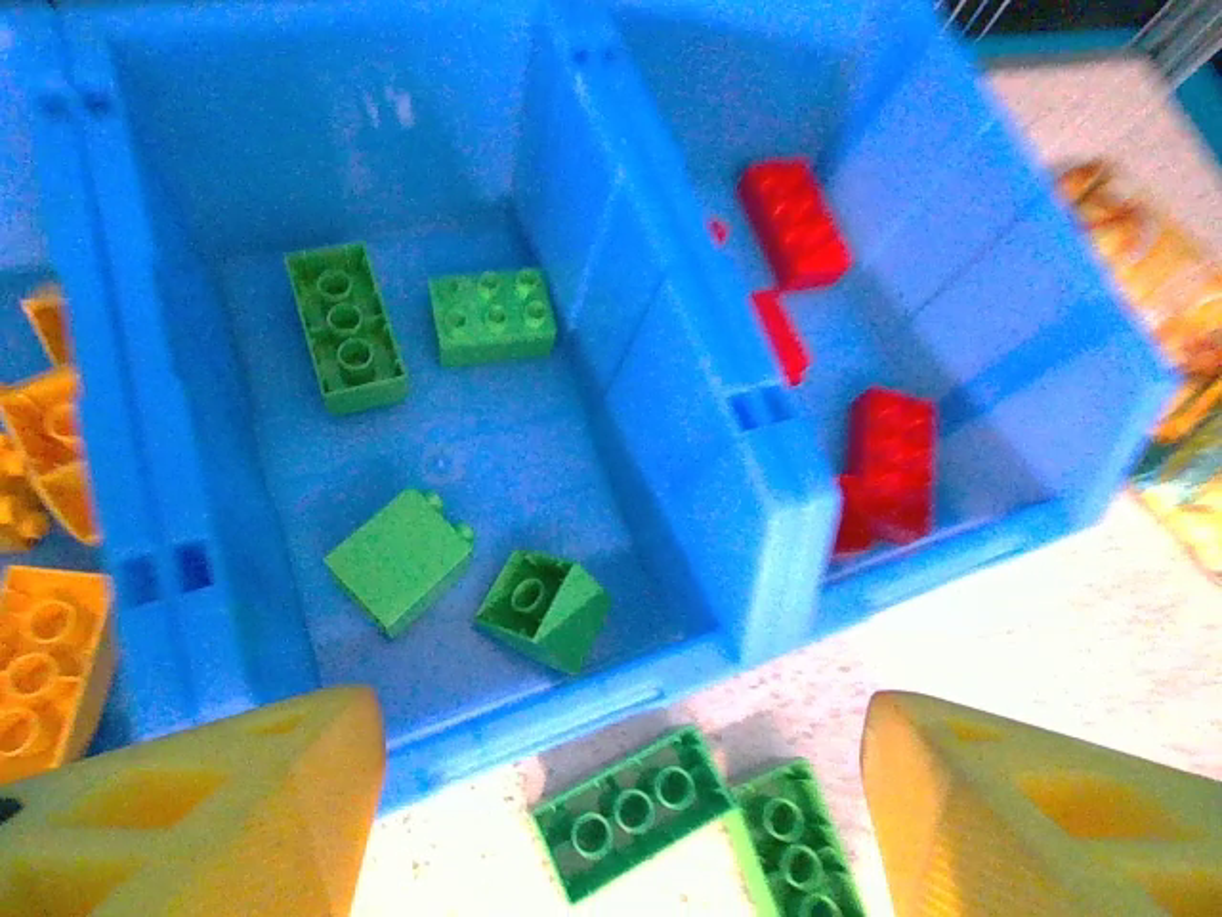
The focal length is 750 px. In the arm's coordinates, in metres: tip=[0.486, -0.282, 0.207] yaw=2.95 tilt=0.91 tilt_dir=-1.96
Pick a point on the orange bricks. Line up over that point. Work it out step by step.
Orange bricks: at (41, 660)
Spot straight below the gripper: (507, 759)
Offset right in the picture ~ -0.141 m
Offset up in the picture ~ 0.026 m
Picture right, in the arm's axes = (cos(yaw), sin(yaw)) = (cos(2.95), sin(2.95)) = (-0.982, 0.190)
Picture up, in the arm's axes = (-sin(yaw), cos(yaw)) = (-0.190, -0.982)
Move = offset right * picture right + offset up * picture up = -0.141 * (-0.982, 0.190) + 0.026 * (-0.190, -0.982) = (0.134, -0.052) m
Goal = tip + move = (0.486, -0.282) + (0.134, -0.052) = (0.620, -0.334) m
Distance to move = sqrt(0.134**2 + (-0.052)**2) = 0.144 m
Lined up before the move (within 0.02 m)? 0.144 >= 0.02, so no
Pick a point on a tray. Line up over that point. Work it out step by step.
Tray: at (678, 438)
Spot straight below the gripper: (507, 759)
Offset right in the picture ~ 0.046 m
Offset up in the picture ~ 0.095 m
Picture right, in the arm's axes = (cos(yaw), sin(yaw)) = (cos(2.95), sin(2.95)) = (-0.982, 0.190)
Picture up, in the arm's axes = (-sin(yaw), cos(yaw)) = (-0.190, -0.982)
Move = offset right * picture right + offset up * picture up = 0.046 * (-0.982, 0.190) + 0.095 * (-0.190, -0.982) = (-0.063, -0.085) m
Goal = tip + move = (0.486, -0.282) + (-0.063, -0.085) = (0.423, -0.367) m
Distance to move = sqrt((-0.063)**2 + (-0.085)**2) = 0.106 m
Lined up before the move (within 0.02 m)? 0.106 >= 0.02, so no
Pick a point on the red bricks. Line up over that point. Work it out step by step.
Red bricks: at (886, 465)
Spot straight below the gripper: (507, 759)
Offset right in the picture ~ 0.158 m
Offset up in the picture ~ 0.120 m
Picture right, in the arm's axes = (cos(yaw), sin(yaw)) = (cos(2.95), sin(2.95)) = (-0.982, 0.190)
Picture up, in the arm's axes = (-sin(yaw), cos(yaw)) = (-0.190, -0.982)
Move = offset right * picture right + offset up * picture up = 0.158 * (-0.982, 0.190) + 0.120 * (-0.190, -0.982) = (-0.178, -0.088) m
Goal = tip + move = (0.486, -0.282) + (-0.178, -0.088) = (0.308, -0.370) m
Distance to move = sqrt((-0.178)**2 + (-0.088)**2) = 0.199 m
Lined up before the move (within 0.02 m)? 0.199 >= 0.02, so no
